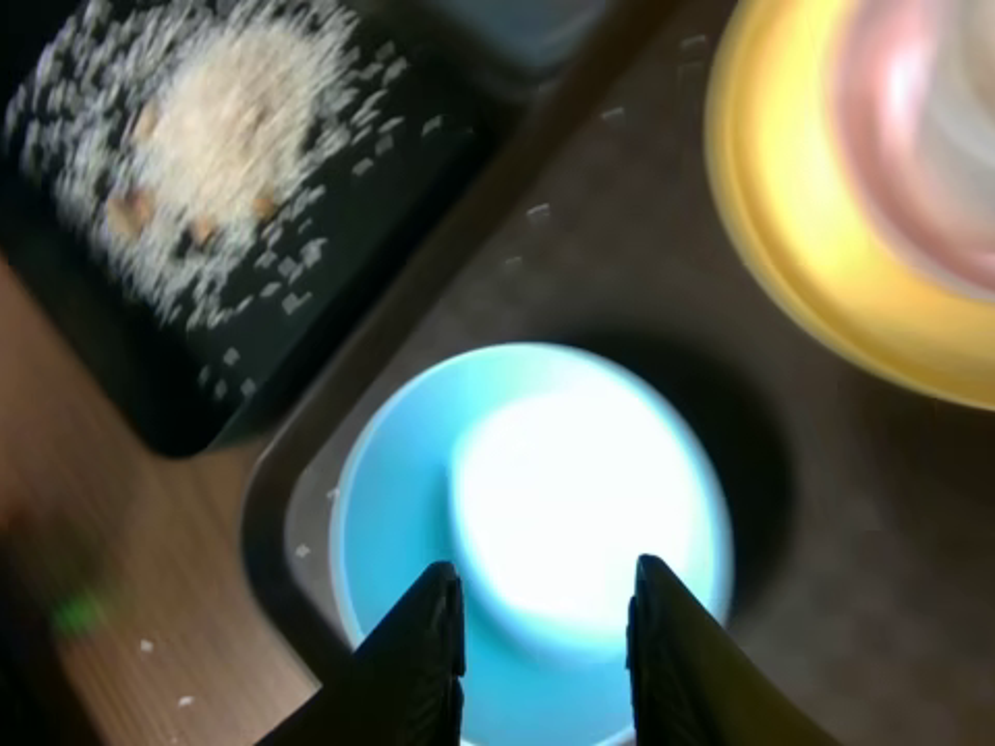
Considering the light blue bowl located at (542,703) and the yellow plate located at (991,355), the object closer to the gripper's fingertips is the light blue bowl.
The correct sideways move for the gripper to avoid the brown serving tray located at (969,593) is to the left.
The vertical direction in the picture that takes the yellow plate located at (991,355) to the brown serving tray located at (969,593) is down.
